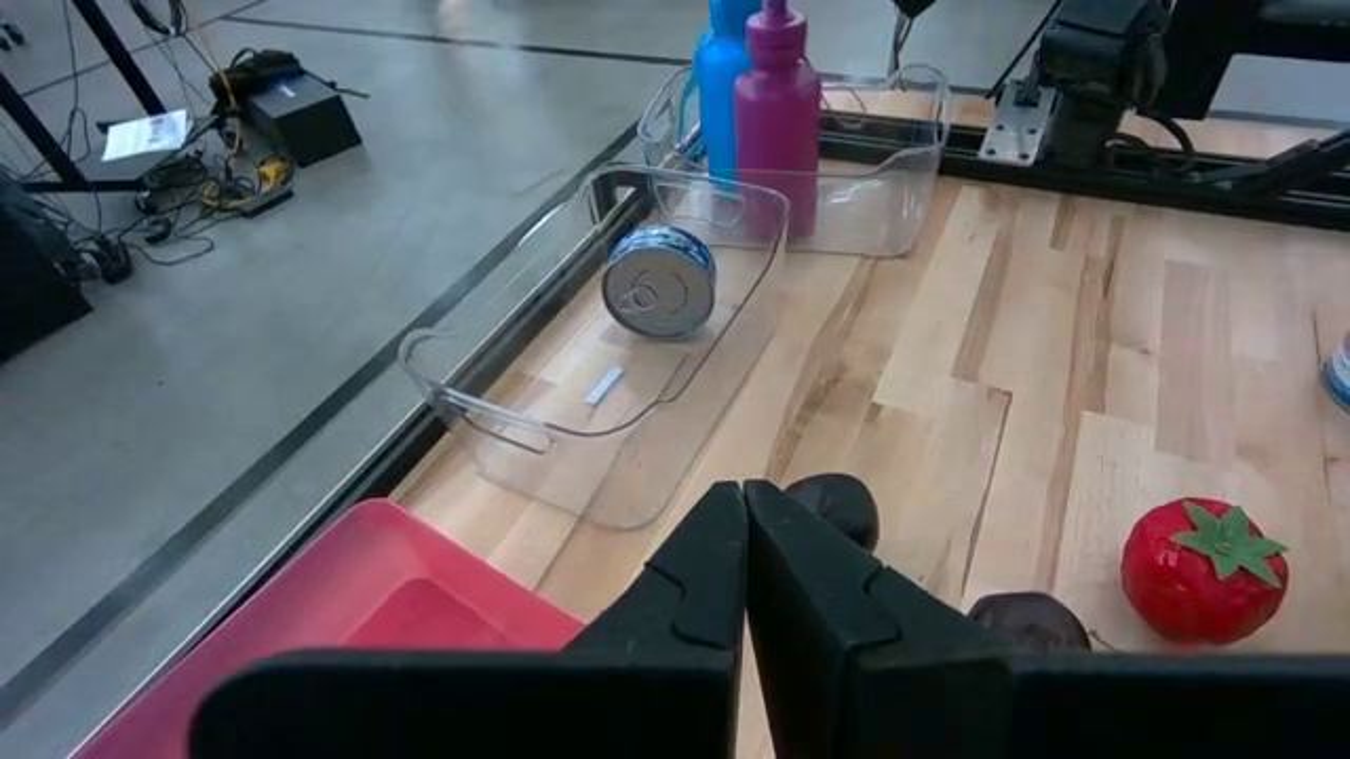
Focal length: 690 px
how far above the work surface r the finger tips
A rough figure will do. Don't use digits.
two hundred seventy millimetres

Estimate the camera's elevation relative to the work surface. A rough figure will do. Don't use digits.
three hundred sixty-two millimetres

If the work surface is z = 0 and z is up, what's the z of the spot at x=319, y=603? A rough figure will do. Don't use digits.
thirty-four millimetres

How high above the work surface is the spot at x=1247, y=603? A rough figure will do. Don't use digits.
fifty-two millimetres

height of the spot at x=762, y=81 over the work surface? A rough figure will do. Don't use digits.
one hundred forty-three millimetres

